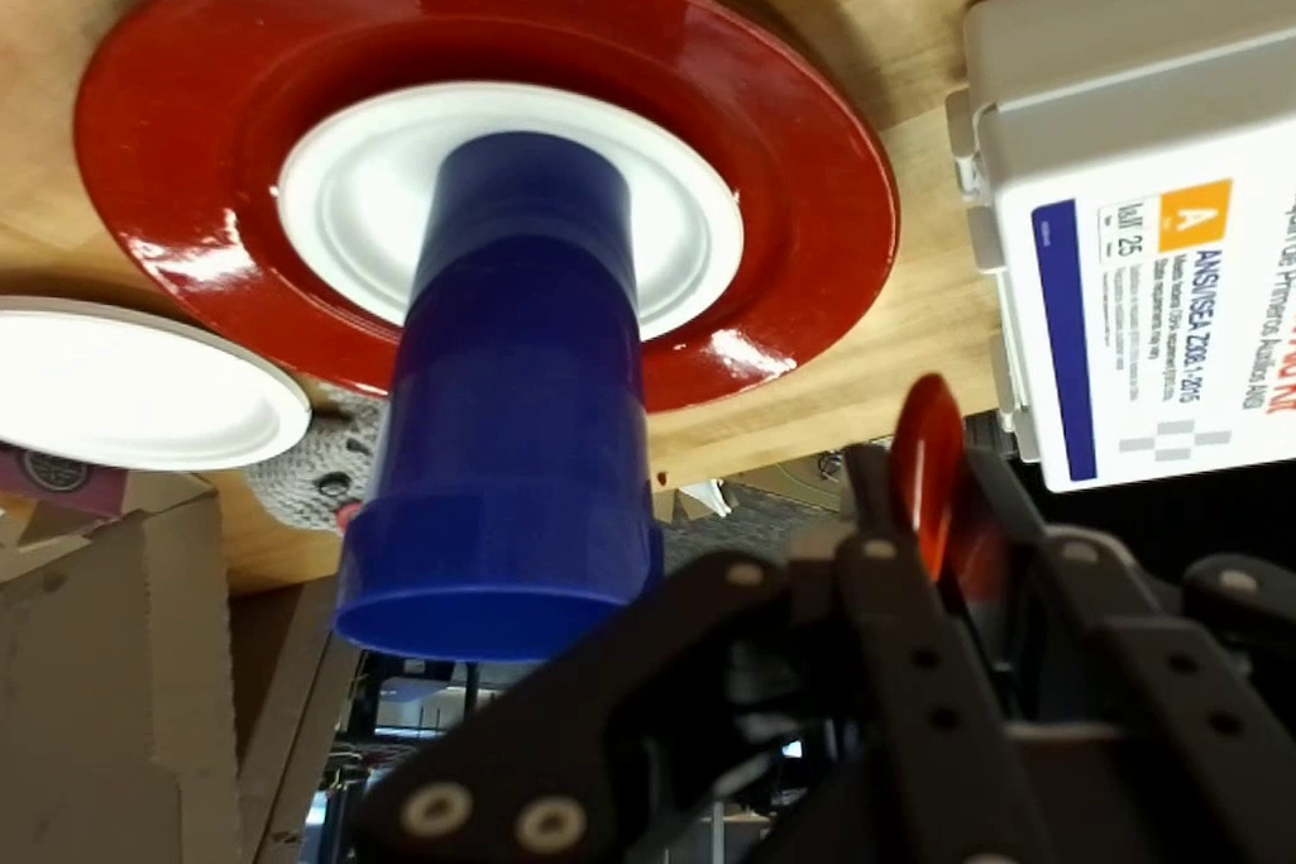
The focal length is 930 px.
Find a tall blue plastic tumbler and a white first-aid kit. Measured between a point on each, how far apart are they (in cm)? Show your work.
Tall blue plastic tumbler: at (498, 539), depth ≈ 21.8 cm
White first-aid kit: at (1262, 125), depth ≈ 20.8 cm
Gap across the image ≈ 19.8 cm
Depth gap = 21.8 − 20.8 = 1.0 cm
Straight-line distance = √(gap across the image² + depth gap²) = √(19.8² + 1.0²) = 19.8 cm
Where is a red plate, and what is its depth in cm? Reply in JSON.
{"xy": [290, 33], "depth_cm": 23.2}
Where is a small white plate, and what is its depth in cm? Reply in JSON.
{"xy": [363, 163], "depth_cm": 28.3}
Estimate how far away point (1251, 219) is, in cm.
23.3
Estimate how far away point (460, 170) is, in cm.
28.4
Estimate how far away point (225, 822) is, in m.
0.457
